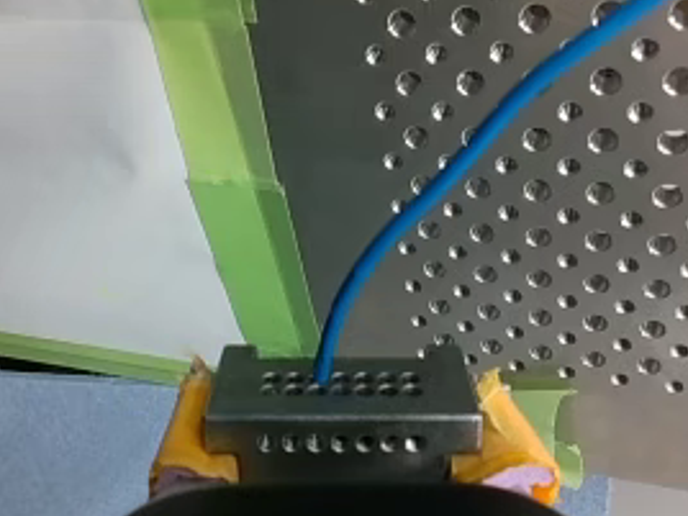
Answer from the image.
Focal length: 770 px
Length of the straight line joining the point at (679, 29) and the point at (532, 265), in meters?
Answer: 0.099 m
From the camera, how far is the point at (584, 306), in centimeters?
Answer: 29.5 cm
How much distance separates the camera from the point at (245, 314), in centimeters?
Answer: 37.0 cm
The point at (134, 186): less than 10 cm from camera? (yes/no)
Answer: no
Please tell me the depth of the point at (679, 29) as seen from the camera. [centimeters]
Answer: 21.9 cm
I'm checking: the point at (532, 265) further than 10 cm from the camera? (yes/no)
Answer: yes
